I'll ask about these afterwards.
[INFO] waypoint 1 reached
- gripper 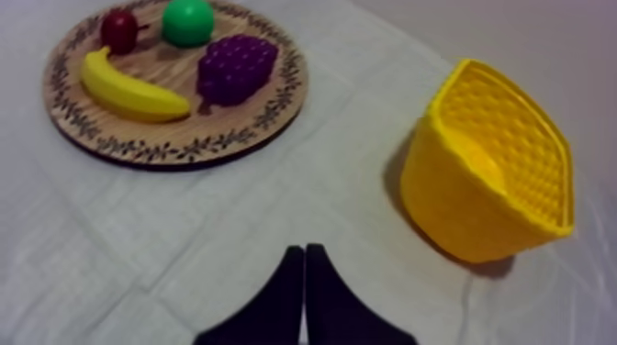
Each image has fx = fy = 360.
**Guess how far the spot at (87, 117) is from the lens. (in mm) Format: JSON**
{"answer_mm": 280}

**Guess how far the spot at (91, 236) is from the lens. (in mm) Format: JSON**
{"answer_mm": 230}

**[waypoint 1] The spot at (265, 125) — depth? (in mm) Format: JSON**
{"answer_mm": 338}

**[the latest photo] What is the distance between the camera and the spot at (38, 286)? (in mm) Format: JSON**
{"answer_mm": 191}

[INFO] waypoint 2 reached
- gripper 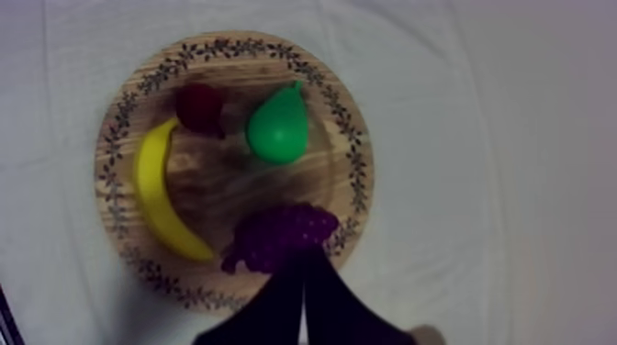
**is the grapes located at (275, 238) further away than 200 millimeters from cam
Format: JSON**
{"answer": true}

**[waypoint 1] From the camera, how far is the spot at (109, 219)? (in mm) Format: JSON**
{"answer_mm": 244}

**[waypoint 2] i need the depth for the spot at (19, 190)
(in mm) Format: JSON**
{"answer_mm": 281}

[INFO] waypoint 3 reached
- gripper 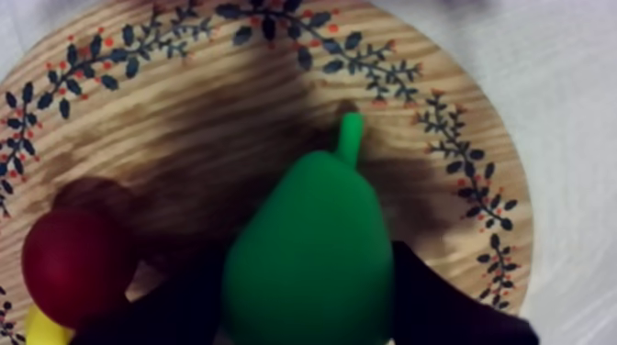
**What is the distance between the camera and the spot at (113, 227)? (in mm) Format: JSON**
{"answer_mm": 110}

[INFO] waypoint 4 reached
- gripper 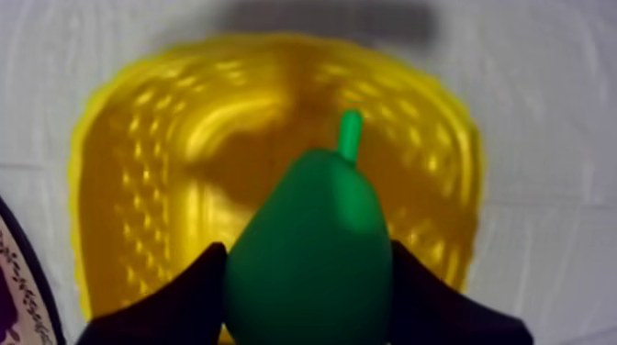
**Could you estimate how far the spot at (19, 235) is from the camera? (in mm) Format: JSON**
{"answer_mm": 212}

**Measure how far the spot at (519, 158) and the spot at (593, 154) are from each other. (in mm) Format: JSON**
{"answer_mm": 102}

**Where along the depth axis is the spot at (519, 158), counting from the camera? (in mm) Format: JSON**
{"answer_mm": 257}

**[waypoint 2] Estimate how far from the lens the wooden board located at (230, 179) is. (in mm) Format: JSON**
{"answer_mm": 368}

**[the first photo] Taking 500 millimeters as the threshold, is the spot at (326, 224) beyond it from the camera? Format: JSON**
{"answer": false}

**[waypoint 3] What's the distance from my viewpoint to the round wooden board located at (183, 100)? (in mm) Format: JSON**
{"answer_mm": 117}

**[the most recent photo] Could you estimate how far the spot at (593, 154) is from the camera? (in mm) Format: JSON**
{"answer_mm": 268}

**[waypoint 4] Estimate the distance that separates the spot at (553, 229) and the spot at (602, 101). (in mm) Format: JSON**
{"answer_mm": 137}

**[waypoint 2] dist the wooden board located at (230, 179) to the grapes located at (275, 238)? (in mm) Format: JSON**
{"answer_mm": 82}

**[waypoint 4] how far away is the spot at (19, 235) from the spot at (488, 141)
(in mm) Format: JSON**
{"answer_mm": 385}

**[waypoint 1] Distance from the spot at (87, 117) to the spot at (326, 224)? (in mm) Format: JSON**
{"answer_mm": 246}

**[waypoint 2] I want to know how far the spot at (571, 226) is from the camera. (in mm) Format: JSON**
{"answer_mm": 486}

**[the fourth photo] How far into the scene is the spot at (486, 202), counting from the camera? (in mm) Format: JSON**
{"answer_mm": 259}

